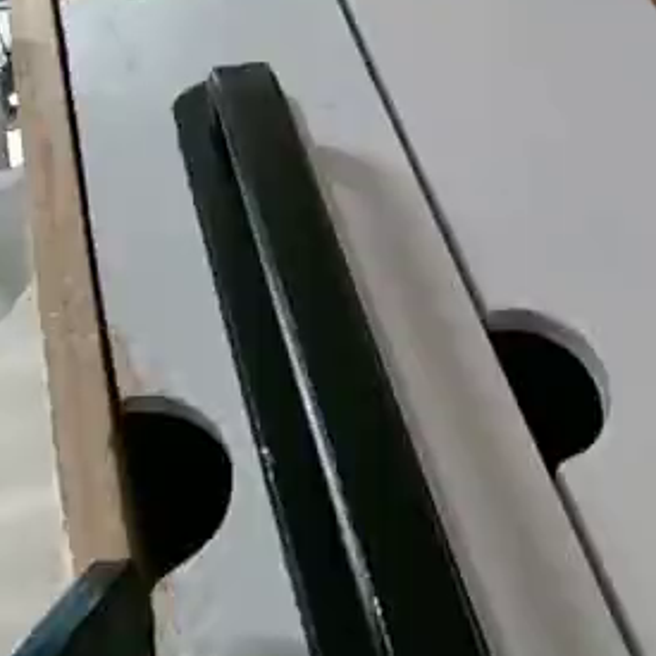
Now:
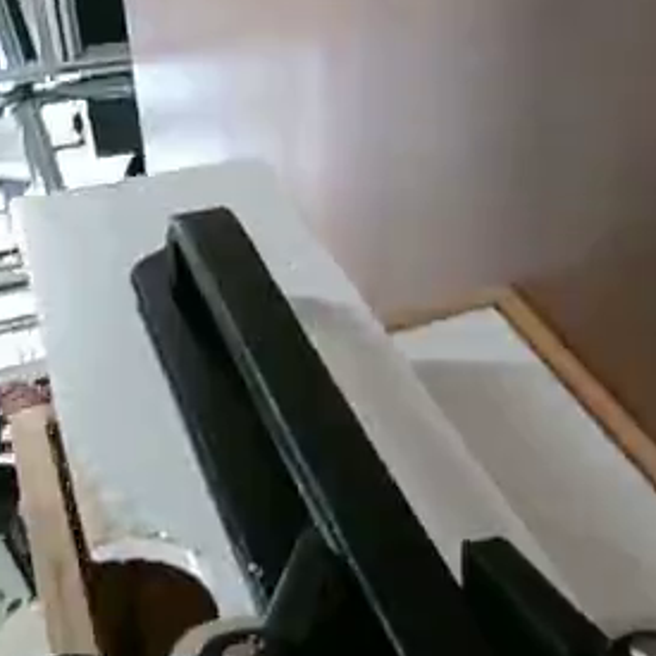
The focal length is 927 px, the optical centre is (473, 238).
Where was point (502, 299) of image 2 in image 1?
out of view
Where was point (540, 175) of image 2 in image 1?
out of view
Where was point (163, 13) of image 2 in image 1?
out of view
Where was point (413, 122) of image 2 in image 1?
out of view
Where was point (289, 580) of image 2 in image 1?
on the gripper
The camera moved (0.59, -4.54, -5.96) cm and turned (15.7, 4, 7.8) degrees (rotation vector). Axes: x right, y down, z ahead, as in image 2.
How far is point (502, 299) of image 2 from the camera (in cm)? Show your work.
In image 1: out of view, so can't triangulate
Depth ≈ 40.5 cm
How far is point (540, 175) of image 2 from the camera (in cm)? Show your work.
In image 1: out of view, so can't triangulate
Depth ≈ 37.4 cm
